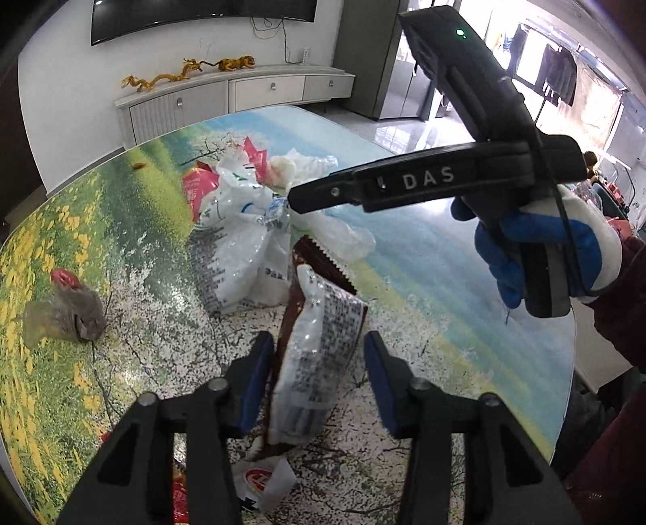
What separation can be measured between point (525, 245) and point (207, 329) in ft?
0.634

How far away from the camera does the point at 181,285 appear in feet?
0.478

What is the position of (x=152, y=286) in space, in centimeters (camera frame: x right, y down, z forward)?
(-11.4, 1.0, 14.0)

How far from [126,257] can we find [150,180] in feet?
0.362

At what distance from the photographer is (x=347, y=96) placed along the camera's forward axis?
69.39 inches

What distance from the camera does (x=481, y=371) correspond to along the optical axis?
0.443 ft

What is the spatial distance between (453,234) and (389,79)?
2018mm

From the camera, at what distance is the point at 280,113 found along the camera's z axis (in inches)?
14.09

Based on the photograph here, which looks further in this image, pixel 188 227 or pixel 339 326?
pixel 188 227

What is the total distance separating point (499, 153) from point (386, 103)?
219.5cm

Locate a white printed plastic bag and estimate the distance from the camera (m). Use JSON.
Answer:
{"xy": [238, 250], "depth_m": 0.127}

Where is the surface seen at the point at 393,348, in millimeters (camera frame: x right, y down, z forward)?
(45, 46, 141)

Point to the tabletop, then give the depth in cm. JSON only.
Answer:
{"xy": [444, 283], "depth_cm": 17.9}

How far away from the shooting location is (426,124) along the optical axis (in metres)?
2.220

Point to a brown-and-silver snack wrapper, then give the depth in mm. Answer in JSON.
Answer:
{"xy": [319, 347], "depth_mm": 98}

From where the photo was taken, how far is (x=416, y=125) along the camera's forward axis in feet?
6.805

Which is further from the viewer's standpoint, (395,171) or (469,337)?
(469,337)

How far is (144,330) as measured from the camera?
122 millimetres

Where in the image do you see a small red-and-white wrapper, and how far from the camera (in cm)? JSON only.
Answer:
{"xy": [263, 481], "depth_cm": 7.4}

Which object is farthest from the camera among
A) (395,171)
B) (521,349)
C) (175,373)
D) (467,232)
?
(467,232)

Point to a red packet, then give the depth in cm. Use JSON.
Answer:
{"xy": [198, 190], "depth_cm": 16.9}

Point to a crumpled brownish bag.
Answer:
(65, 311)

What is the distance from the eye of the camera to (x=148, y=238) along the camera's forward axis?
164 millimetres
